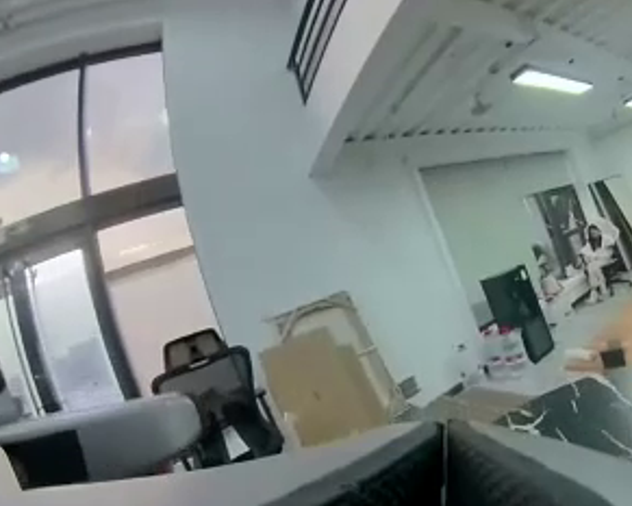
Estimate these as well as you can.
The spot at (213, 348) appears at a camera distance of 74 in.
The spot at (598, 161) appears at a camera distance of 175 in.
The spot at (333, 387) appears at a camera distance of 112 in.
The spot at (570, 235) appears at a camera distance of 167 in.
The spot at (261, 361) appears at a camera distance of 112 in.
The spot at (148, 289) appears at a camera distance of 128 in.
